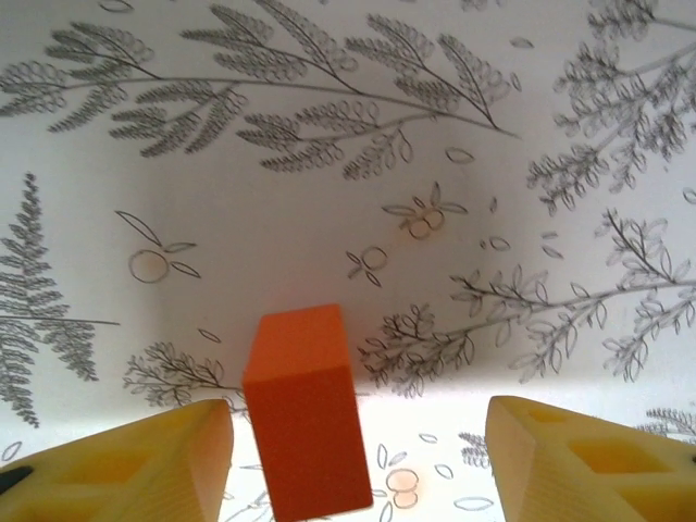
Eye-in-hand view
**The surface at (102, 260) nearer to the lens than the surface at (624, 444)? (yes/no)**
no

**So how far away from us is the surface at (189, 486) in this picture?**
7.2 cm

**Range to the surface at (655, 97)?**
9.8 cm

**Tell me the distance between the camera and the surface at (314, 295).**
10.2 cm

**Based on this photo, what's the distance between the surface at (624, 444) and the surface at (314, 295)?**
6.7 cm

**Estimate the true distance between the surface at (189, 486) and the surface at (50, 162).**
7.3 cm

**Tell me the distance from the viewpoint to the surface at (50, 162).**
9.0 cm

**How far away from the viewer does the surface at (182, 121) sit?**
9.0 cm

